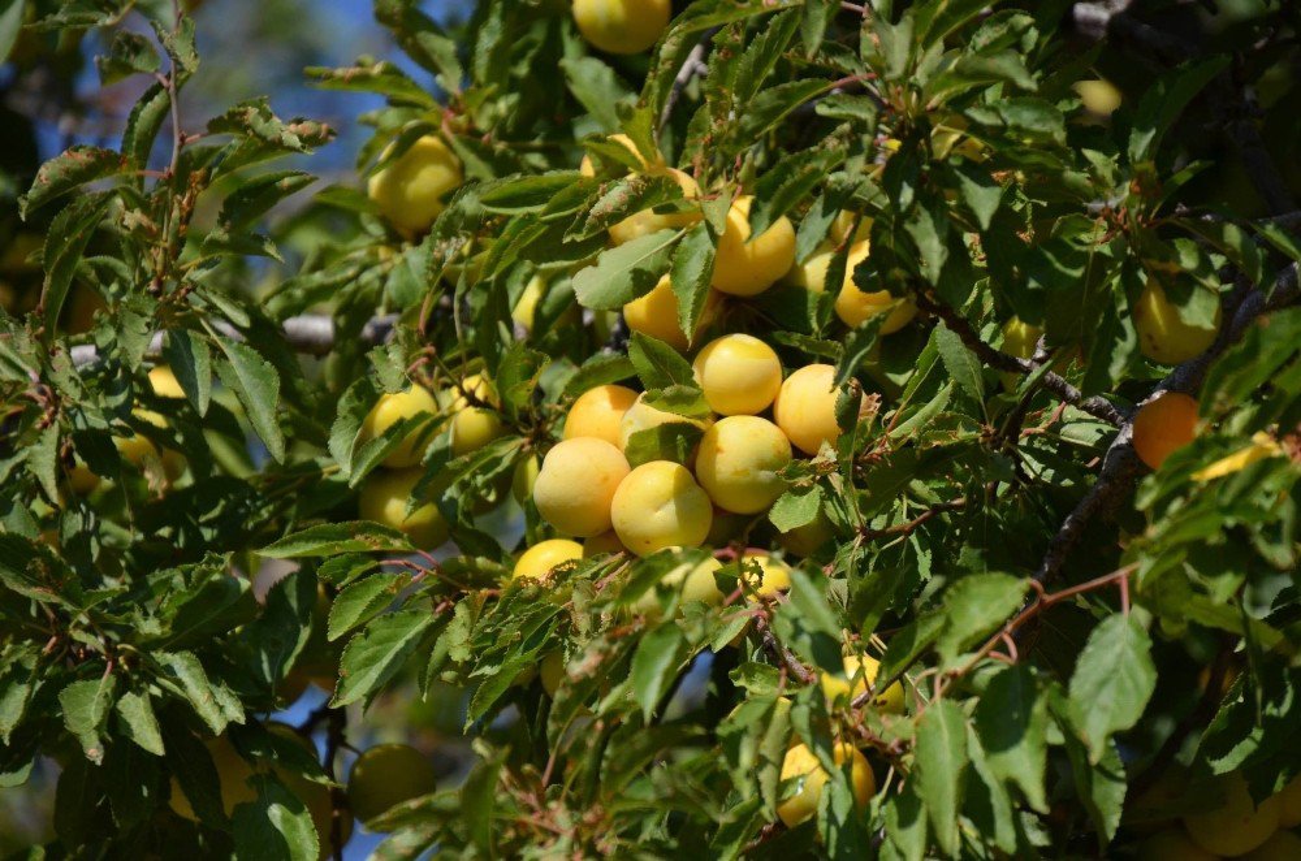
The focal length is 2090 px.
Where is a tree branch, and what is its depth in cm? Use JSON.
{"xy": [295, 334], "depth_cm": 75.7}
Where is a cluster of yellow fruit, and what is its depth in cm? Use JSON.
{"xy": [696, 483], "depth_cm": 56.6}
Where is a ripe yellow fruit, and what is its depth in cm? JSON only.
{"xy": [661, 509], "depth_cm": 55.5}
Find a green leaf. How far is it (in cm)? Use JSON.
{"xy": [338, 541], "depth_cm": 57.6}
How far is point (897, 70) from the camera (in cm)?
48.0
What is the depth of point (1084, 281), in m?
0.50
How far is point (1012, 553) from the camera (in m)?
0.56
